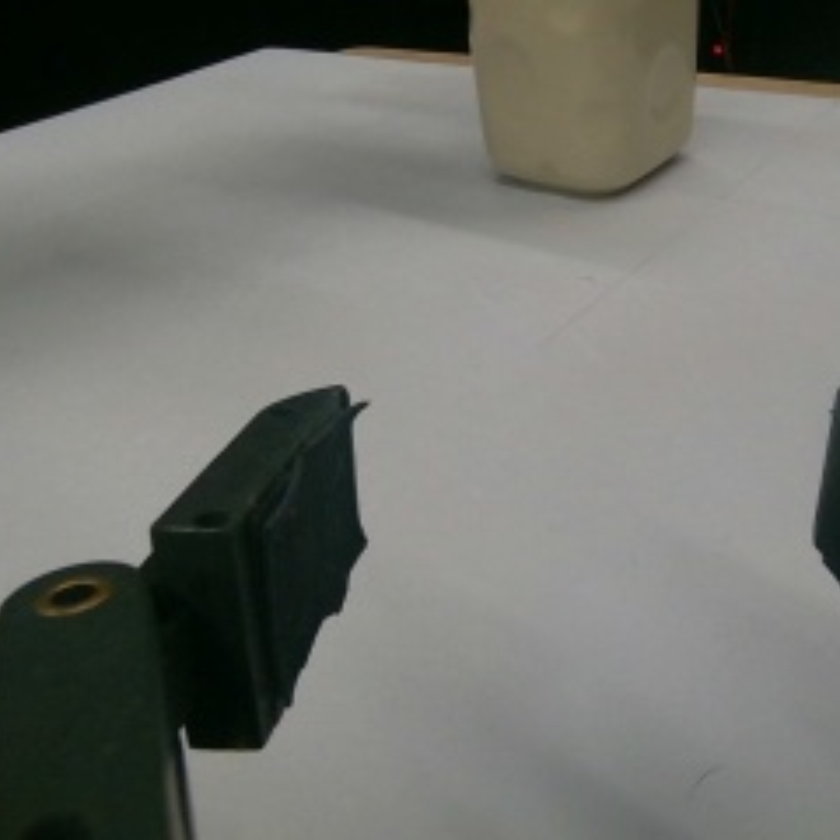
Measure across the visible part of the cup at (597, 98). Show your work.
Actual size ≈ 9.2 cm
Edge pixels: (481, 98), (691, 98)
Size in pixels = 691 − 481 = 210 px
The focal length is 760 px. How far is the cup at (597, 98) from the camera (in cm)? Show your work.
Distance from the camera = focal length × actual size / size in pixels = 760 × 9.2 / 210 = 33.3 cm
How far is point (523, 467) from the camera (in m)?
0.202
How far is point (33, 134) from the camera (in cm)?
50.8
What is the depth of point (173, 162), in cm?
43.5
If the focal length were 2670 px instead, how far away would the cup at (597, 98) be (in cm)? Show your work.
Distance from the camera = focal length × actual size / size in pixels = 2670 × 9.2 / 210 = 117.0 cm
